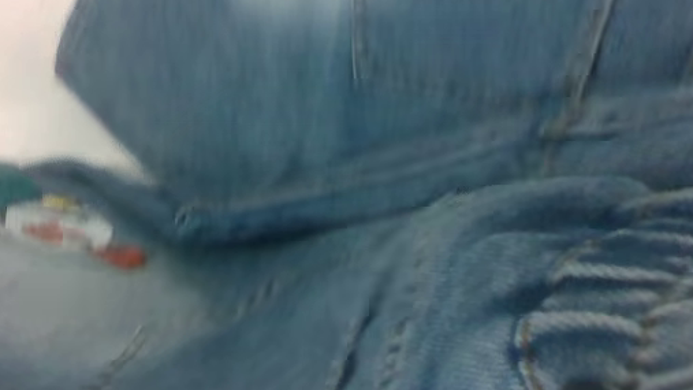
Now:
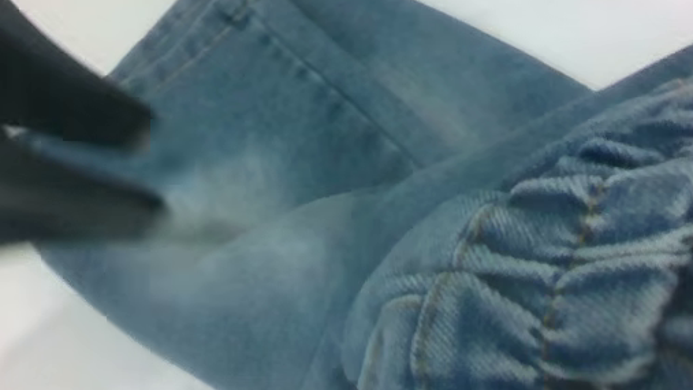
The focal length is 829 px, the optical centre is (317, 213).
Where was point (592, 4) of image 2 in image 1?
out of view
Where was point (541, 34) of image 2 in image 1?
out of view
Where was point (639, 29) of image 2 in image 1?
out of view
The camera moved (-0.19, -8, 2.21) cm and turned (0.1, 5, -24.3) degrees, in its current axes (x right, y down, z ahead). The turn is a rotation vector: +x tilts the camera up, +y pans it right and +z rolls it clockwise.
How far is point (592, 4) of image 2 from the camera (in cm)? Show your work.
In image 1: out of view, so can't triangulate
Estimated depth: about 34.3 cm
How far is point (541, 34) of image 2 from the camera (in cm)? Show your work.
In image 1: out of view, so can't triangulate
Estimated depth: about 34.9 cm
